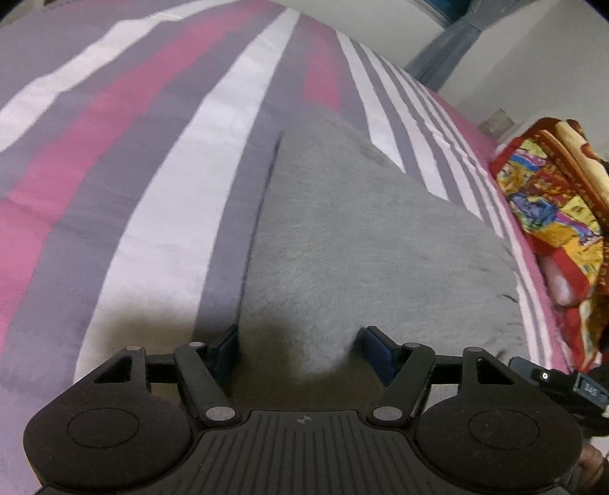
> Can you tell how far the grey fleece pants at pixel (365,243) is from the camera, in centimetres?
Around 20.0 cm
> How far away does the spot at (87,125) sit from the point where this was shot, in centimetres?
Around 14.3 cm
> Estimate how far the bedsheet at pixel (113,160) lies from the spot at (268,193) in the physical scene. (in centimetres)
Around 10.9 cm
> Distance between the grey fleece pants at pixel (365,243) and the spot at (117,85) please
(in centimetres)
Around 25.7 cm
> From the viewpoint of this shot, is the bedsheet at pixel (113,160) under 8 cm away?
No
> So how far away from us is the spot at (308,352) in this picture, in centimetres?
Around 14.3 cm
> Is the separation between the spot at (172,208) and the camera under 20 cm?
Yes
